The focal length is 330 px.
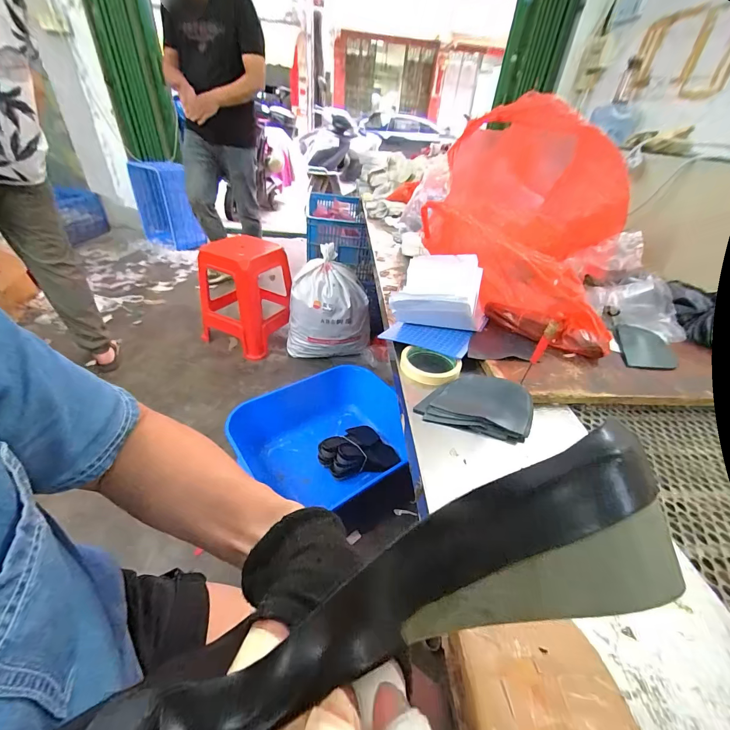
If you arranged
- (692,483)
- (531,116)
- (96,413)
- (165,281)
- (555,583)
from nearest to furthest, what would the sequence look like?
(555,583)
(96,413)
(692,483)
(531,116)
(165,281)

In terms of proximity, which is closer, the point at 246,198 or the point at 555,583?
the point at 555,583

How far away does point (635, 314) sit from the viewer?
0.636 m

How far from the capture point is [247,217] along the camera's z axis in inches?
88.48

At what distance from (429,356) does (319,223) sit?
130.6 cm

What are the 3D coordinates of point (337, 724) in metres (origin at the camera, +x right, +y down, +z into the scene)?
(-0.007, 0.095, 0.088)

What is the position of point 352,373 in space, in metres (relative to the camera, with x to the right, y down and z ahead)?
(-0.052, 0.036, 1.408)

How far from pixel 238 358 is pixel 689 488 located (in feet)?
5.401

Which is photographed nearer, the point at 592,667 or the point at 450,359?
the point at 592,667

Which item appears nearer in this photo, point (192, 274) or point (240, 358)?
point (240, 358)

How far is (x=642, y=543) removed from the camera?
9.2cm

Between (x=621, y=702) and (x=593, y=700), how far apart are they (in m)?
0.021

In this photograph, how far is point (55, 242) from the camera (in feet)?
4.176

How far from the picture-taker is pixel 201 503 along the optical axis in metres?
0.244

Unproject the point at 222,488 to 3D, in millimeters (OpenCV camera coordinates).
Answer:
(-106, 91, 248)

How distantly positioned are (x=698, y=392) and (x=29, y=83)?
73.06 inches

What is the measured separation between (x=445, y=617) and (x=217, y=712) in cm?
8.2

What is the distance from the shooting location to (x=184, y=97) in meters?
1.558

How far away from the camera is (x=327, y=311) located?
59.31 inches

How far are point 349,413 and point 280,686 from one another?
4.222 feet

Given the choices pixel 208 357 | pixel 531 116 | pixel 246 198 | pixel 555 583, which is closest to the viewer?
pixel 555 583

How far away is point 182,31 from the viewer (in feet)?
5.040

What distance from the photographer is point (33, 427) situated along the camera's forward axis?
0.195 m
